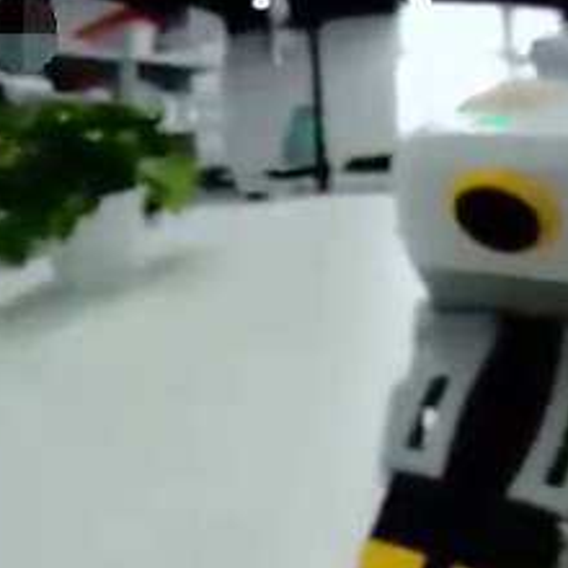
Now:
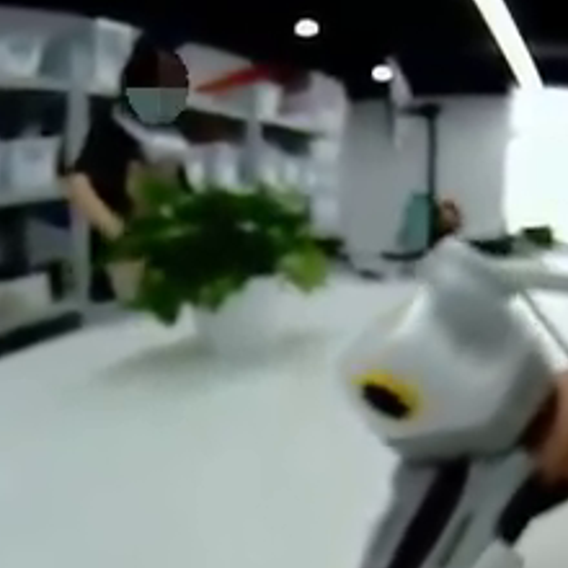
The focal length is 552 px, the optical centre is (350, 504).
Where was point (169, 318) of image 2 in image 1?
[18, 259]
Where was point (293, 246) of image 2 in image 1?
[150, 151]
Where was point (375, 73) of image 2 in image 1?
[255, 3]
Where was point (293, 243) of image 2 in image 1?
[150, 148]
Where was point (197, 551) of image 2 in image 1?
[9, 545]
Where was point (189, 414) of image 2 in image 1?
[32, 360]
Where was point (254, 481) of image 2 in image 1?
[94, 430]
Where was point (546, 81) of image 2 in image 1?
out of view
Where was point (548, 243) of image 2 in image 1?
hidden
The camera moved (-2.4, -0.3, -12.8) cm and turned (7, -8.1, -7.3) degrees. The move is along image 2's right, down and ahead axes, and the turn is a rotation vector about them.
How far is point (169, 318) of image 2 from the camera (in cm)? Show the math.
Same point in image 1: (18, 259)
Lens distortion: too large to triangulate
Depth by eye ~ 78.9 cm
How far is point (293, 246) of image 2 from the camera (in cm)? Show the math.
Same point in image 1: (150, 151)
Lens distortion: too large to triangulate
Depth by eye ~ 74.8 cm
